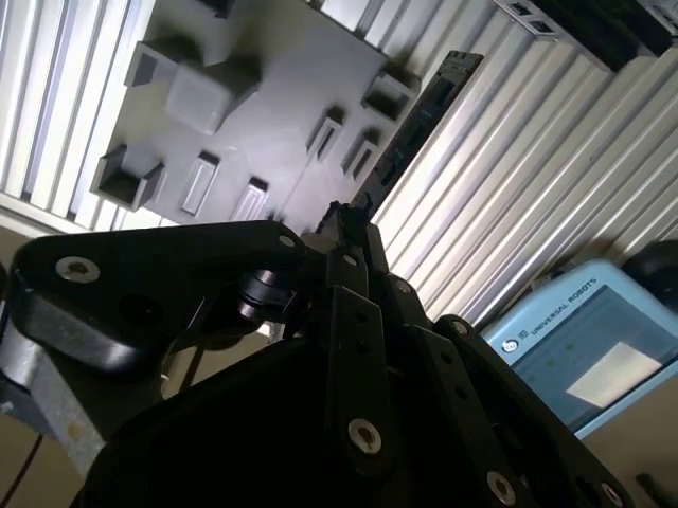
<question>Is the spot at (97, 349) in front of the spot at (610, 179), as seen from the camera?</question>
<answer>yes</answer>
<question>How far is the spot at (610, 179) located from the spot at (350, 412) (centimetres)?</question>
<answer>42.1cm</answer>
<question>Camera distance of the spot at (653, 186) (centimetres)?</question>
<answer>39.3cm</answer>
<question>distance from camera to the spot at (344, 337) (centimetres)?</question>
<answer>8.2cm</answer>
